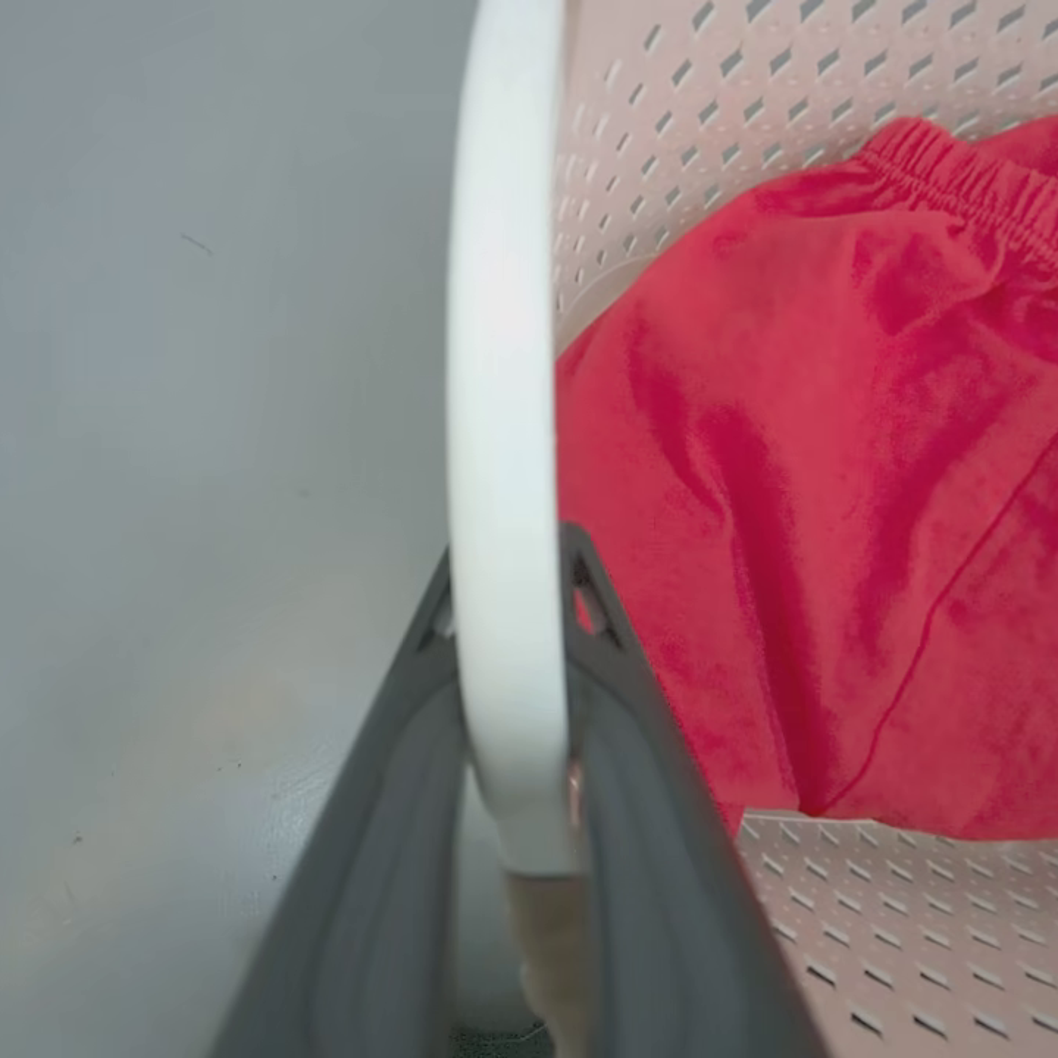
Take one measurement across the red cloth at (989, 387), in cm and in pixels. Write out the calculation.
Physical size ≈ 16.0 cm
Edges: (974, 144), (1017, 837)
Size in pixels = √((1017 - 974)² + (837 - 144)²) = 694 px
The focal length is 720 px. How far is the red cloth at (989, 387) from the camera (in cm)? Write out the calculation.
Distance from the camera = focal length × physical size / size in pixels = 720 × 16.0 / 694 = 16.6 cm
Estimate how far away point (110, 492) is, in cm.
36.2
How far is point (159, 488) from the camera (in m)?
0.363
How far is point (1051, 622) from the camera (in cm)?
15.3
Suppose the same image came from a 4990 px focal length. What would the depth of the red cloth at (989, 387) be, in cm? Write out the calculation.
Distance from the camera = focal length × physical size / size in pixels = 4990 × 16.0 / 694 = 115.0 cm
